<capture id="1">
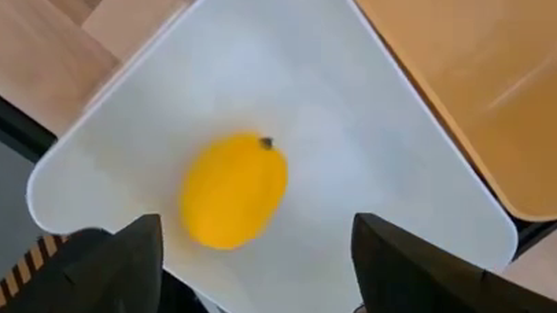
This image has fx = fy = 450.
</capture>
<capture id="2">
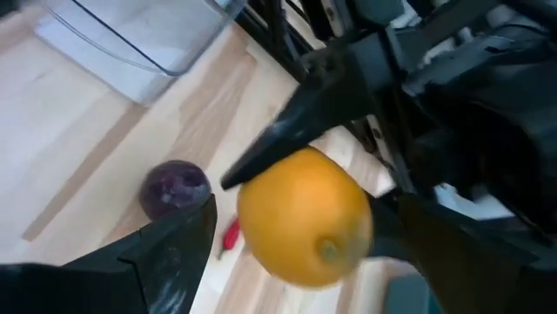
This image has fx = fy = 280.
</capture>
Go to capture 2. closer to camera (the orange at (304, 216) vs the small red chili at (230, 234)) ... orange
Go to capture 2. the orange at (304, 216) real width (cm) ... 5.3
